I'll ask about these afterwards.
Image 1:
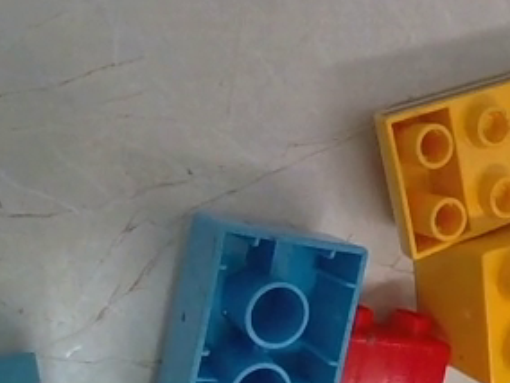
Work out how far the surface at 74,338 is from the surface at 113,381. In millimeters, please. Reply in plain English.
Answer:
distance from the surface at 74,338 to the surface at 113,381 is roughly 13 millimetres
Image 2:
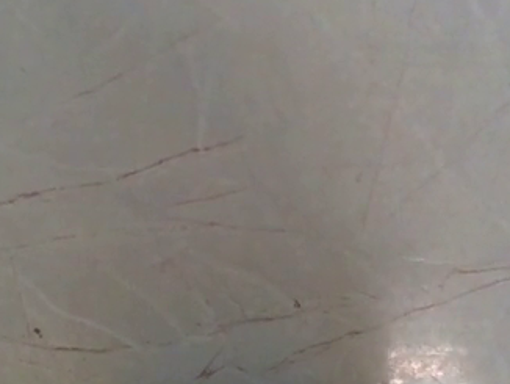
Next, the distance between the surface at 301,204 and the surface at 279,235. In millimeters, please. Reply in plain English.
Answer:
Between the surface at 301,204 and the surface at 279,235, the distance is 5 millimetres.
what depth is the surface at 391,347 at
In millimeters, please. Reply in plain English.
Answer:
The camera's distance to the surface at 391,347 comes out to 92 millimetres.
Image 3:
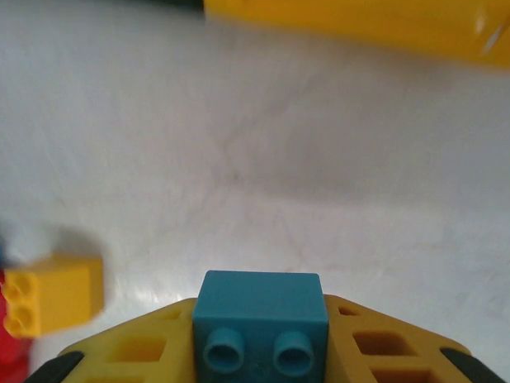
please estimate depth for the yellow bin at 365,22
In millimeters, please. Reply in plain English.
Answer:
The yellow bin at 365,22 sits 117 millimetres from the camera.
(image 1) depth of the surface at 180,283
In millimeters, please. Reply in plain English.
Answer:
The distance between the lens and the surface at 180,283 is 145 millimetres.
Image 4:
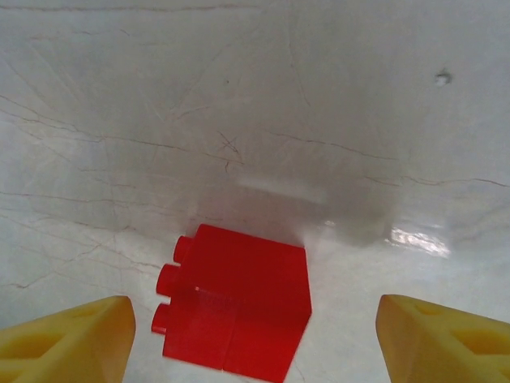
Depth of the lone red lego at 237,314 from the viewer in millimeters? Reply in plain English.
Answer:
The range from the camera to the lone red lego at 237,314 is 87 millimetres.
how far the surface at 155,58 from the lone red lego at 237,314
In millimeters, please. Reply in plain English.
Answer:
The vector from the surface at 155,58 to the lone red lego at 237,314 has a length of 77 millimetres.
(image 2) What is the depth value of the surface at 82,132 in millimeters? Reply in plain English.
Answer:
The surface at 82,132 appears at a camera distance of 79 millimetres.
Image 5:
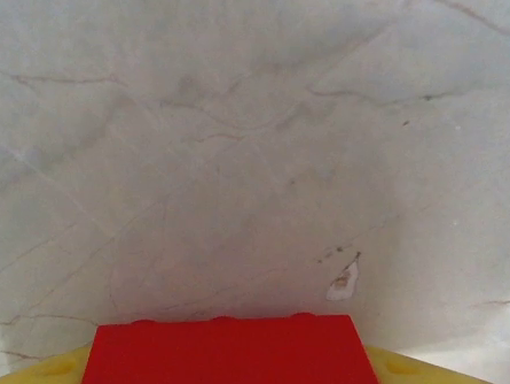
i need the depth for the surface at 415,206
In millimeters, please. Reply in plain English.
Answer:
The surface at 415,206 sits 85 millimetres from the camera.
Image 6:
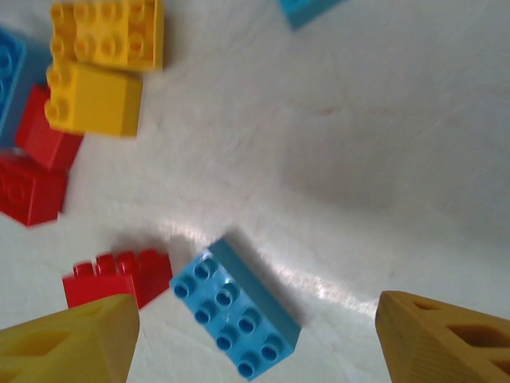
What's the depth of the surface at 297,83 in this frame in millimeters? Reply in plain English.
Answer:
The range from the camera to the surface at 297,83 is 144 millimetres.
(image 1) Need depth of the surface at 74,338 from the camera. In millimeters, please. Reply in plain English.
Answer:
Along the camera's viewing axis, the surface at 74,338 is 147 millimetres out.
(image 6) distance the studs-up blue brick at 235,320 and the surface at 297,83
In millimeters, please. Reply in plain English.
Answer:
Taking depth into account, the studs-up blue brick at 235,320 and the surface at 297,83 are 116 millimetres apart.
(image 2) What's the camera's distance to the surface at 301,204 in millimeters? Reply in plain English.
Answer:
The depth at the surface at 301,204 is 85 millimetres.
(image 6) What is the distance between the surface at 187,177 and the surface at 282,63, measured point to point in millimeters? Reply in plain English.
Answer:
Measured point to point, the surface at 187,177 and the surface at 282,63 are 76 millimetres apart.
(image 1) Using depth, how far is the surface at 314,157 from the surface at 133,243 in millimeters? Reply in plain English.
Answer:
As the crow flies, the surface at 314,157 to the surface at 133,243 is 44 millimetres.
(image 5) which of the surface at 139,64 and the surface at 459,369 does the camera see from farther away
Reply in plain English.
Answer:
For the surface at 139,64 versus the surface at 459,369, the deeper object is the surface at 459,369.
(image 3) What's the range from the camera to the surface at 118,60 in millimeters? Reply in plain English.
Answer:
The distance from the camera to the surface at 118,60 is 162 millimetres.
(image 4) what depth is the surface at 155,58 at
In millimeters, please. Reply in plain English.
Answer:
The surface at 155,58 lies at roughly 92 millimetres from the camera.
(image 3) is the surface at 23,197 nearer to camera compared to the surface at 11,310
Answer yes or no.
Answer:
No
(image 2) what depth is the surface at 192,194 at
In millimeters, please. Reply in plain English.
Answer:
The surface at 192,194 has a depth from the camera of 83 millimetres.
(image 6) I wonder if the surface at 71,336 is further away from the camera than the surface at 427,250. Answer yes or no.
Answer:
No
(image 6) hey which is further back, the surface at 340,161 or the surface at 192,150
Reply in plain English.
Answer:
Seen from the camera, of the surface at 340,161 and the surface at 192,150 the further one is the surface at 192,150.
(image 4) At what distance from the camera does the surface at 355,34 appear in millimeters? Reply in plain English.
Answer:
The distance between the lens and the surface at 355,34 is 86 millimetres.
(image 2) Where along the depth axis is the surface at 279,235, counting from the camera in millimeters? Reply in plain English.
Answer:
The distance between the lens and the surface at 279,235 is 85 millimetres.
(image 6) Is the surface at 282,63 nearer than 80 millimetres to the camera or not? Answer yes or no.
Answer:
No
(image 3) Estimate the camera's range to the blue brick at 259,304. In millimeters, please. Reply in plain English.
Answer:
The camera is separated from the blue brick at 259,304 by 77 millimetres.
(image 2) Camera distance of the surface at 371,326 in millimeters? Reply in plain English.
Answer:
The range from the camera to the surface at 371,326 is 90 millimetres.
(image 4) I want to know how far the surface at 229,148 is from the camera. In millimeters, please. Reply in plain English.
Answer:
The z-distance from the camera to the surface at 229,148 is 102 millimetres.
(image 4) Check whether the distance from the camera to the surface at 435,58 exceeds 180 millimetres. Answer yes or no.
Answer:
No
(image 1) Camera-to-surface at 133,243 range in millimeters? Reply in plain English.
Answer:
The depth at the surface at 133,243 is 148 millimetres.
